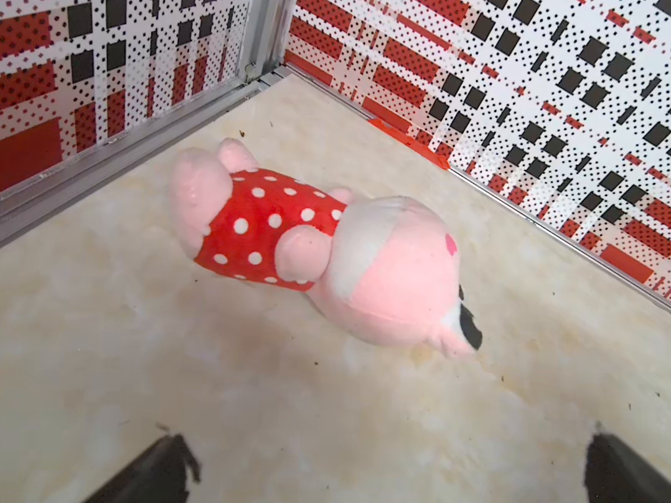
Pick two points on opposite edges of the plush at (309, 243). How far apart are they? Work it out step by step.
Real size ≈ 18.0 cm
Opposite edges: (169, 197), (462, 294)
Size in pixels = √((462 - 169)² + (294 - 197)²) = 309 px
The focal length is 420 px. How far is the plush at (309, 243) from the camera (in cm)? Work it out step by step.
Depth = focal length × real size / size in pixels = 420 × 18.0 / 309 = 24.5 cm
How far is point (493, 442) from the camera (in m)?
0.284
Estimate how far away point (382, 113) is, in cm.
54.8
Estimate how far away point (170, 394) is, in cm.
22.4
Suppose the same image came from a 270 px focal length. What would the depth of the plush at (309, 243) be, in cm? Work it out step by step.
Depth = focal length × real size / size in pixels = 270 × 18.0 / 309 = 15.7 cm
